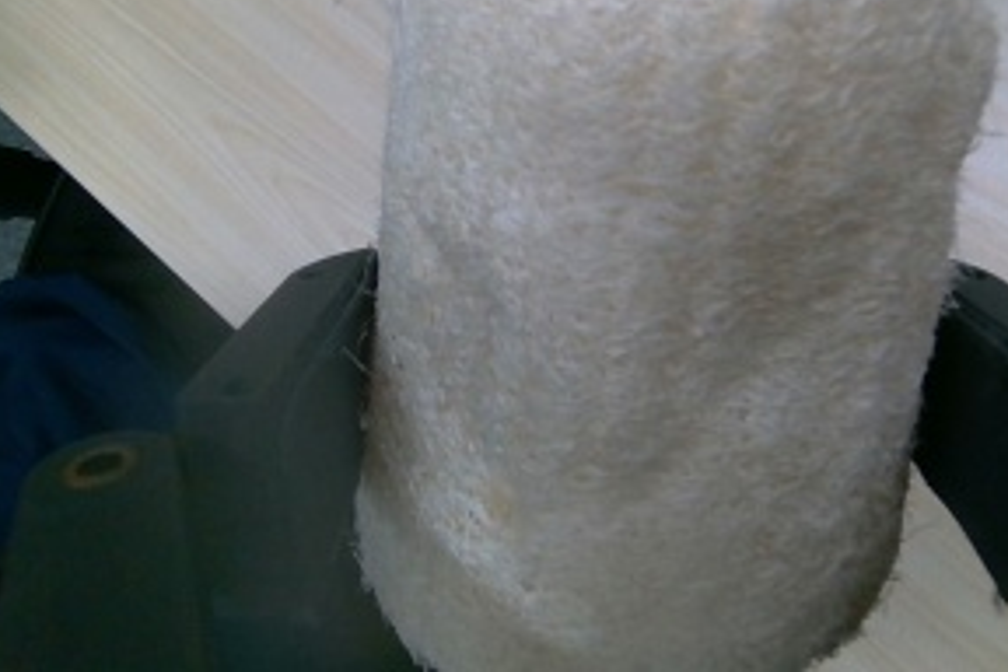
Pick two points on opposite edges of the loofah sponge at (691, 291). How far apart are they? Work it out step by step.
Physical size: about 5.2 cm
Edge pixels: (384, 265), (935, 312)
Size in the image = sqrt((935 - 384)^2 + (312 - 265)^2) = 553 px
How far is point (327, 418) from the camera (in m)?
0.076
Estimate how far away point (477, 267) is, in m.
0.067
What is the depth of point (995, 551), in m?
0.078
